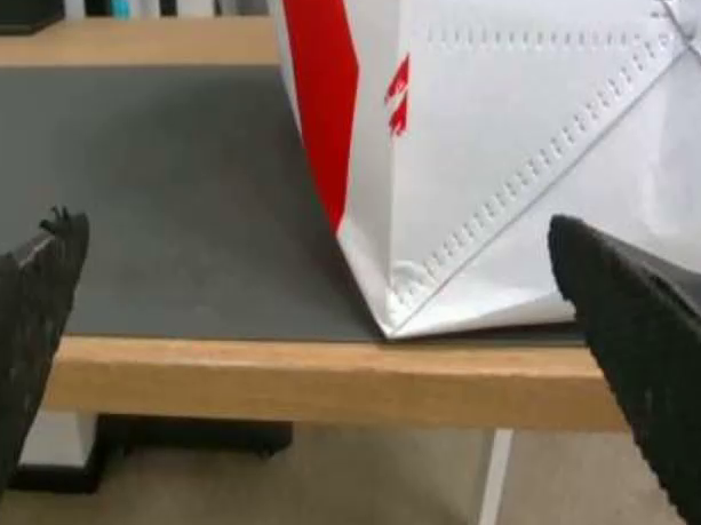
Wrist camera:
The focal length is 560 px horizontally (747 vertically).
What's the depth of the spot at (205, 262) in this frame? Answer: 306 mm
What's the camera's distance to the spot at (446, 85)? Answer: 237 mm
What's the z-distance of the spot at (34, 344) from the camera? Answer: 98 mm
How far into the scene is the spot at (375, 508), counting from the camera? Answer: 1183 mm
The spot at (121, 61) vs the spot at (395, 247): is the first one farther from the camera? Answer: Yes
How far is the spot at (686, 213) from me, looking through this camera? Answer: 267 mm
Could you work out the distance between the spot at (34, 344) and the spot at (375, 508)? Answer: 1151 mm
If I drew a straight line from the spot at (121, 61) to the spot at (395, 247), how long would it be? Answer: 475 mm
